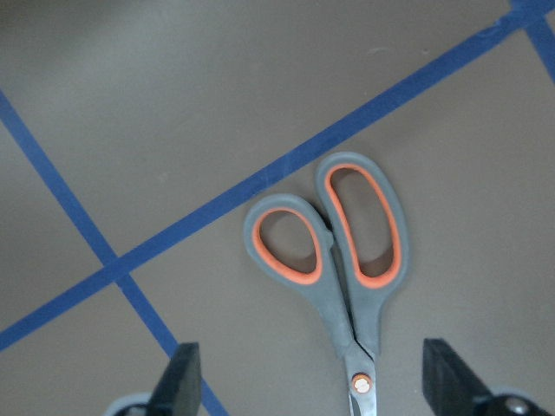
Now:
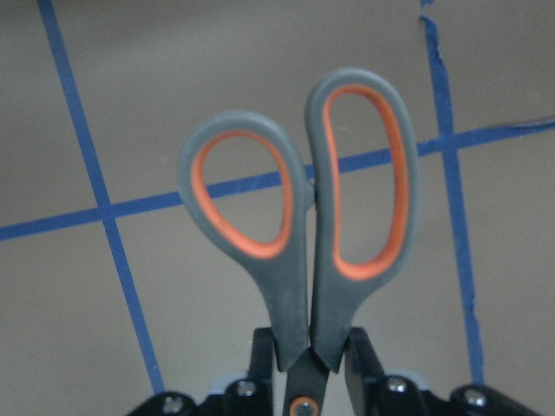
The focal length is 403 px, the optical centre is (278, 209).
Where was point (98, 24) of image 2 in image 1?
[24, 41]
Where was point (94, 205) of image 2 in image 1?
[100, 266]
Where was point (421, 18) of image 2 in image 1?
out of view
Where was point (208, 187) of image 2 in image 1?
[227, 193]
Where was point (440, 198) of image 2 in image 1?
[544, 92]
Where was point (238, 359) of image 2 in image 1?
[341, 398]
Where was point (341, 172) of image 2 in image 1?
[392, 108]
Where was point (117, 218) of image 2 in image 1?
[132, 272]
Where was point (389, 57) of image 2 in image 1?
out of view
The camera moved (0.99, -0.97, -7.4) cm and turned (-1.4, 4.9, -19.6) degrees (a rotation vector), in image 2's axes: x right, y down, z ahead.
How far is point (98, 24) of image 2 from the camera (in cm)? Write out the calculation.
Same point in image 1: (24, 41)
Lens distortion: small
Corrected for the turn = (24, 41) rotated by (1.4, -4.9, 19.6) degrees = (50, -67)
Shift in y = -67 - 24 = -91 px
Pixels from centre = -67 - 209 = -276 px
Depth = (focal length · move down - pixels from centre · move ahead) / shift = (403 · (-0.97) - (-276) · (-7.4)) / (-91) = (-390.91 - 2042.4) / (-91) = -2433.31 / (-91) = 26.7 cm
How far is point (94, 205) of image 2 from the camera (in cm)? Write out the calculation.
Same point in image 1: (100, 266)
Lens distortion: small
Corrected for the turn = (100, 266) rotated by (1.4, -4.9, 19.6) degrees = (50, 187)
Shift in x = 50 - 94 = -44 px
Pixels from centre = 50 - 278 = -228 px
Depth = (focal length · move right - pixels from centre · move ahead) / shift = (403 · 0.99 - (-228) · (-7.4)) / (-44) = (398.97 - 1687.2) / (-44) = -1288.23 / (-44) = 29.3 cm
